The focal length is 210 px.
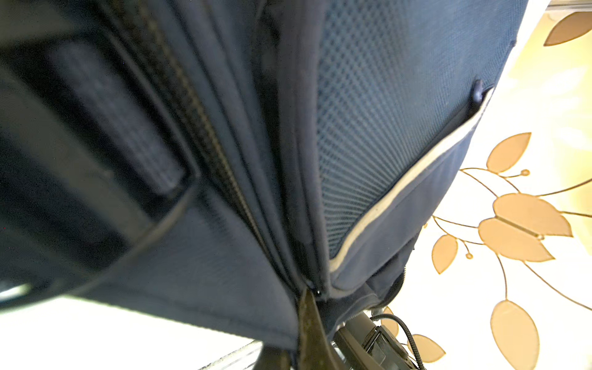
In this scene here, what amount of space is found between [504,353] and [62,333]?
796mm

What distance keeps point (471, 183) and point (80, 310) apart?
759mm

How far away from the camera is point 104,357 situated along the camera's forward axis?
0.464ft

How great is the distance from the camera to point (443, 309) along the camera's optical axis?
1.907 ft

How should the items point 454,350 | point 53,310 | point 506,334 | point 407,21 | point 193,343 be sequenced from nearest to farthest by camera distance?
point 407,21 < point 53,310 < point 193,343 < point 506,334 < point 454,350

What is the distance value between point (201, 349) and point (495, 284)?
67.6cm

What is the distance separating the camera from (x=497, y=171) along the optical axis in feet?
1.752

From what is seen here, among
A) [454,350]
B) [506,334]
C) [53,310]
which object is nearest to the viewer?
[53,310]

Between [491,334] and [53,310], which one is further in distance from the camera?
[491,334]

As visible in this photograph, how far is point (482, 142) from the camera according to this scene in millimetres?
559

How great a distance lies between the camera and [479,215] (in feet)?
1.801

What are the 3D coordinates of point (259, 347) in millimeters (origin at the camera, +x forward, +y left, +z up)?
(274, 49, -203)

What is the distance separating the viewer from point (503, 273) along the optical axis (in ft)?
1.668

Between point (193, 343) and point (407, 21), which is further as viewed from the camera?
point (193, 343)

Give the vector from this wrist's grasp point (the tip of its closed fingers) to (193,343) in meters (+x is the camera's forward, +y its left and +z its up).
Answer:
(0.097, 0.094, -0.087)

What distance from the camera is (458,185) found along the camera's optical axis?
1.923ft

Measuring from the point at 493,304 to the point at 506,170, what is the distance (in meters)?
0.315

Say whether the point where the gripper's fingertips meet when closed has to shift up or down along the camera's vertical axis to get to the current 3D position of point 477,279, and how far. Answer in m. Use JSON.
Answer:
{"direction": "down", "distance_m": 0.181}

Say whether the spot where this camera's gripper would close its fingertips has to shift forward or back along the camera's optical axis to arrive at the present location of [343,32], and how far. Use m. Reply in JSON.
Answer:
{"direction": "back", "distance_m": 0.043}

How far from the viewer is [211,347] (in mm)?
210

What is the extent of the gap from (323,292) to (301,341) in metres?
0.033

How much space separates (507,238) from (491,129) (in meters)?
0.266

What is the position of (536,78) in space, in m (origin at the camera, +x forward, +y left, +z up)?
(0.501, -0.587, 0.243)

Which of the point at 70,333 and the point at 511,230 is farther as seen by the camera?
the point at 511,230

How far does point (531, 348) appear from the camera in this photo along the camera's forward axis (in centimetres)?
46.7

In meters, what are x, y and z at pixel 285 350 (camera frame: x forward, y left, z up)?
(0.063, 0.003, -0.047)

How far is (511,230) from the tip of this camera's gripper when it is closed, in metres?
0.676
